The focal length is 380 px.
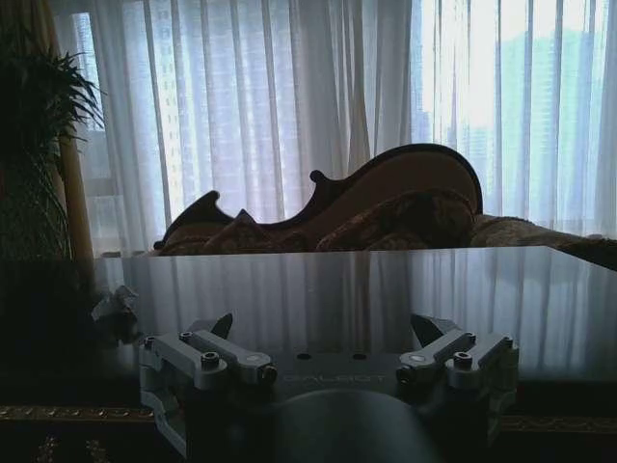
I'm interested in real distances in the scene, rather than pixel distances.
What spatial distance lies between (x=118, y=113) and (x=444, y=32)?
215.6cm

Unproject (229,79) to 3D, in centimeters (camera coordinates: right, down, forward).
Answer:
(-46.9, -99.7, 240.9)

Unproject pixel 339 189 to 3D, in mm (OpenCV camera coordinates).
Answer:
(183, -226, 1885)

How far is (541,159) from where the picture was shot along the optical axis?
7.474 ft

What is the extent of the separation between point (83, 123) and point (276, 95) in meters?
1.33

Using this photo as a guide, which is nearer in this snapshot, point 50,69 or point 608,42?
point 50,69

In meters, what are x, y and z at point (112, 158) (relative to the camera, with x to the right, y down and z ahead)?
(-1.306, -0.522, 2.566)

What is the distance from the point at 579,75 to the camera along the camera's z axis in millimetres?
2199

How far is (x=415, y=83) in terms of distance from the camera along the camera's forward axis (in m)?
2.33

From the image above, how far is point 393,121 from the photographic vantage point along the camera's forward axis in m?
2.37

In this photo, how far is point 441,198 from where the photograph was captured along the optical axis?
1575mm

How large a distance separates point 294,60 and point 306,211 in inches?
42.33

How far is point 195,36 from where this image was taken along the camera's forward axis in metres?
2.39

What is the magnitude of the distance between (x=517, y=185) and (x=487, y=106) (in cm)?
52.2

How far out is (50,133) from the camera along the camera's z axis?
1899mm

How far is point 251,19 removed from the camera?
234.0 cm

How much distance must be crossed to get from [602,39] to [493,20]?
2.034 feet

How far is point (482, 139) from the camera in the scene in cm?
232.2

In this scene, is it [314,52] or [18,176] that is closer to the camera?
[18,176]

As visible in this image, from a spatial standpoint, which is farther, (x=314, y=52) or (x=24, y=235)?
(x=314, y=52)

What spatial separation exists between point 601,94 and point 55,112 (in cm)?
306.0
